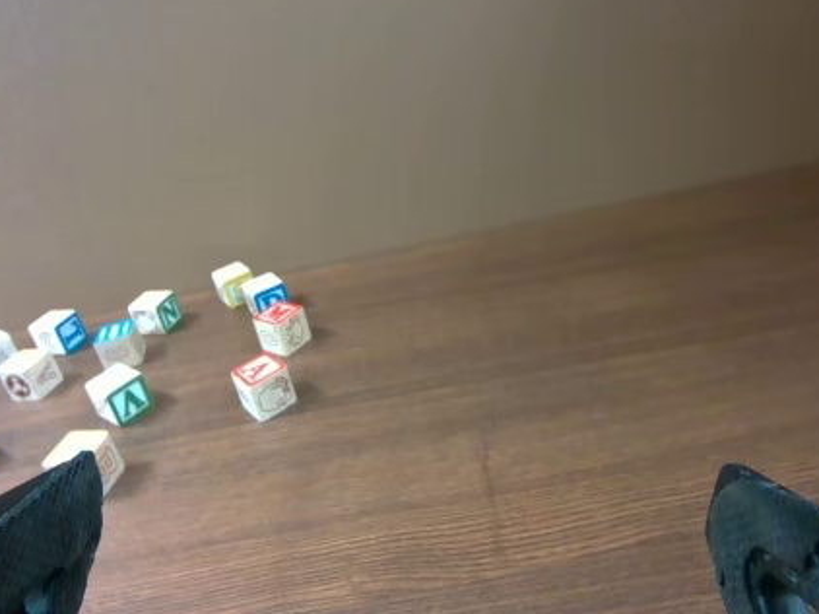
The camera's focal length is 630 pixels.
the animal-marked cube near (262, 377) - width (cm) = 3.7
the pale wooden cube near (284, 333) real width (cm) = 3.9
the animal-marked cube near (262, 377) camera range (cm) = 42.2
the pale wooden cube near (284, 333) distance from lens (cm) = 49.4
